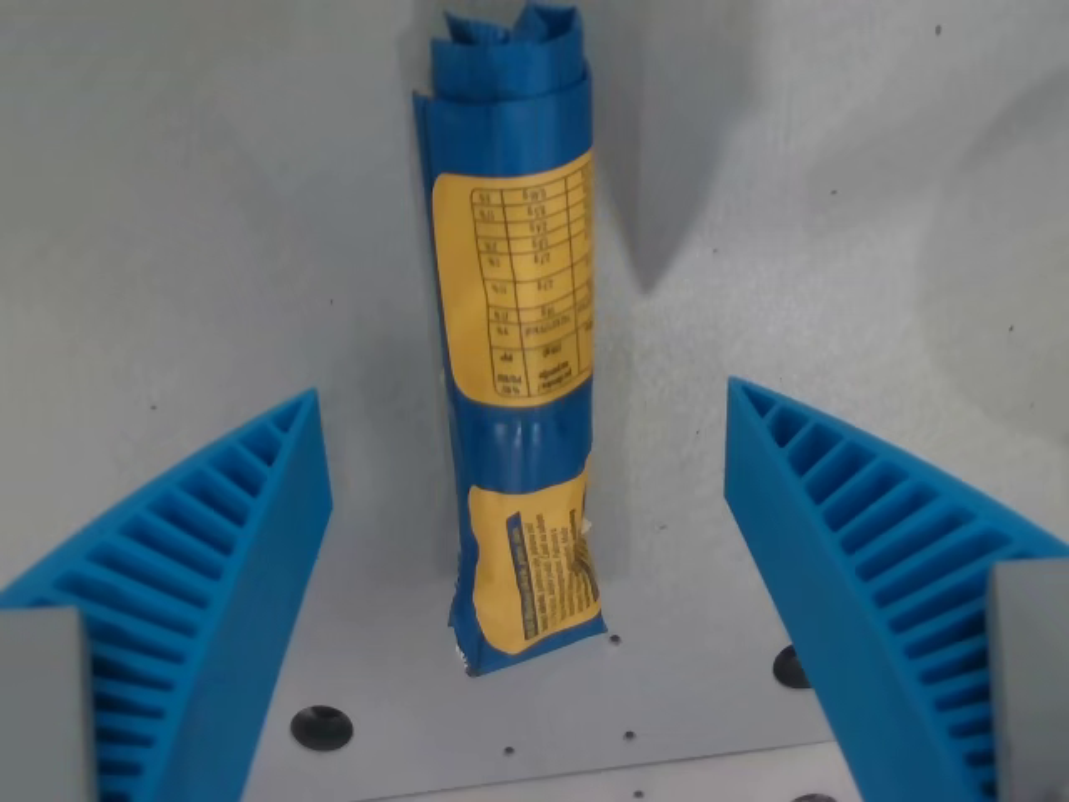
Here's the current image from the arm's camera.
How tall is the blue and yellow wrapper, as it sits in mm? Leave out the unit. 34
